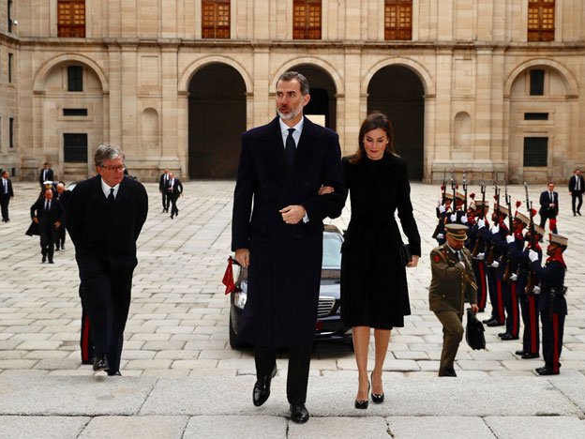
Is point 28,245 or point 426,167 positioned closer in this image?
point 28,245

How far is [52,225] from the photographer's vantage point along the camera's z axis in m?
16.7

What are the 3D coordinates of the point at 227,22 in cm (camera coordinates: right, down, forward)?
(-351, -1062, 4336)

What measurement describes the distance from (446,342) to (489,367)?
151 centimetres

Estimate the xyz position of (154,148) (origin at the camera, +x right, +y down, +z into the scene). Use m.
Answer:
(-7.46, -3.82, 43.47)

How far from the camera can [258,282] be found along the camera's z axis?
16.6ft

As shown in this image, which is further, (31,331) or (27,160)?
(27,160)

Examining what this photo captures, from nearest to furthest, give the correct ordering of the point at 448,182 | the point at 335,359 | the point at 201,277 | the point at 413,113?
the point at 335,359, the point at 201,277, the point at 448,182, the point at 413,113

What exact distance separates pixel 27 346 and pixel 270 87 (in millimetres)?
34934

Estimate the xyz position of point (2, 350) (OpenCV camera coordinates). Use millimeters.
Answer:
(-3402, 1533, 9461)

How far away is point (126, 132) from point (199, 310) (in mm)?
32405

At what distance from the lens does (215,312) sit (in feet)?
39.0

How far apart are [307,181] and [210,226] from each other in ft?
63.3

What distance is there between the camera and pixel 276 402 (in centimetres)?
530

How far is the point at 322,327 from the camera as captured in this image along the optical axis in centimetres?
919

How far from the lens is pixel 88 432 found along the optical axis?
4517 mm

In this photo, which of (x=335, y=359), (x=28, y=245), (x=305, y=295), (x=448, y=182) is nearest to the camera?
(x=305, y=295)

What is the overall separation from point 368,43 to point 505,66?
7.56 metres

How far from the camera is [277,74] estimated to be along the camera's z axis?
141 feet

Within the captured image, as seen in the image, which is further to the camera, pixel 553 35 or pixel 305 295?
pixel 553 35

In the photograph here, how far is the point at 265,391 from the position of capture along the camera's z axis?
5126 millimetres

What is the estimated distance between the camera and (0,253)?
1812cm

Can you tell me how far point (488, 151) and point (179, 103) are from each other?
664 inches
